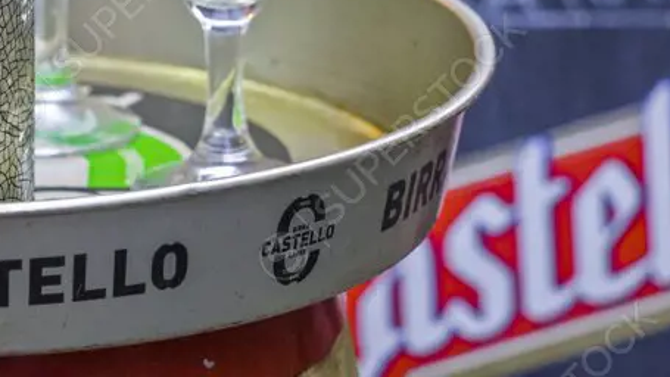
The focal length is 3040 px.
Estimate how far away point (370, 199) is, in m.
1.057
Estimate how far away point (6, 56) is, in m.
1.056
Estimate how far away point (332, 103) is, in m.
1.233
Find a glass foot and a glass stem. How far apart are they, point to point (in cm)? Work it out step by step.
Glass foot: at (208, 168), depth ≈ 114.4 cm
Glass stem: at (226, 90), depth ≈ 115.0 cm
Offset in the image plane ≈ 2.9 cm
Depth offset = 115.0 − 114.4 = 0.6 cm
Total distance = √(offset in the image plane² + depth offset²) = √(2.9² + 0.6²) = 3.0 cm
